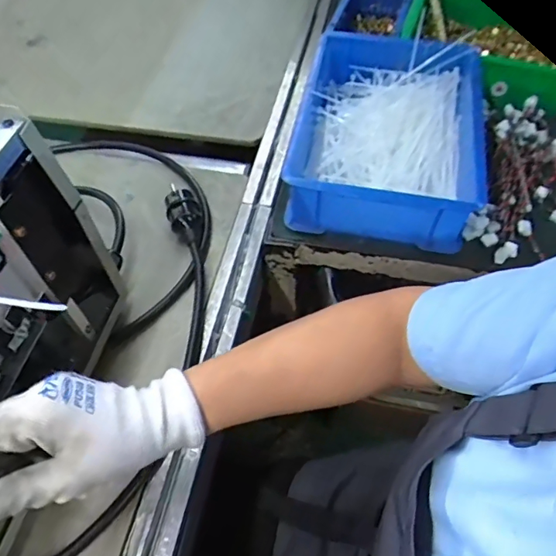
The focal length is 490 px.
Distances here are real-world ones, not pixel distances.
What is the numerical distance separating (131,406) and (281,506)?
295mm

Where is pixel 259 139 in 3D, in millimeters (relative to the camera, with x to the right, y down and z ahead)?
(-26, -200, 703)

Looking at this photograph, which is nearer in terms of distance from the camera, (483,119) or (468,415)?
(468,415)

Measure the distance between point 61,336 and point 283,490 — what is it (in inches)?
14.53

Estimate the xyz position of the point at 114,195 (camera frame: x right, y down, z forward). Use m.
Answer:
(-0.210, -0.106, 0.626)

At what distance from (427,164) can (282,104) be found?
0.838ft

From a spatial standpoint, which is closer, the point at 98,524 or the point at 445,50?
the point at 98,524

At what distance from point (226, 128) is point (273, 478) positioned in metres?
0.499

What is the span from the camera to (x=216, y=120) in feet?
2.298

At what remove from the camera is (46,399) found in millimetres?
293

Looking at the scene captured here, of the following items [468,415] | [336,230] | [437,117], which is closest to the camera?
[468,415]

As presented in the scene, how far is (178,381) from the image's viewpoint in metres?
0.345

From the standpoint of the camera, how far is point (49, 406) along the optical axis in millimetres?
291

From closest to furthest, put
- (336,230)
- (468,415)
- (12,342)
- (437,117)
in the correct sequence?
1. (468,415)
2. (12,342)
3. (336,230)
4. (437,117)

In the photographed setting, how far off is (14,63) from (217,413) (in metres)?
0.682

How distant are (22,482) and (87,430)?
0.146 ft

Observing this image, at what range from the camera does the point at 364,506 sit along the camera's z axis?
0.505 m

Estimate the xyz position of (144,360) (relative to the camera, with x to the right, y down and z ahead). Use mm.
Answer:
(-136, 84, 494)

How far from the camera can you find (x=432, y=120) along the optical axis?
638 millimetres

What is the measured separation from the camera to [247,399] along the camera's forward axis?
34.7cm

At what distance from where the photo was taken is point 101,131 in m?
0.695

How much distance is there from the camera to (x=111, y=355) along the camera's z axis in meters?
0.500

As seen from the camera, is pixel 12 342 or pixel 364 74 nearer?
pixel 12 342
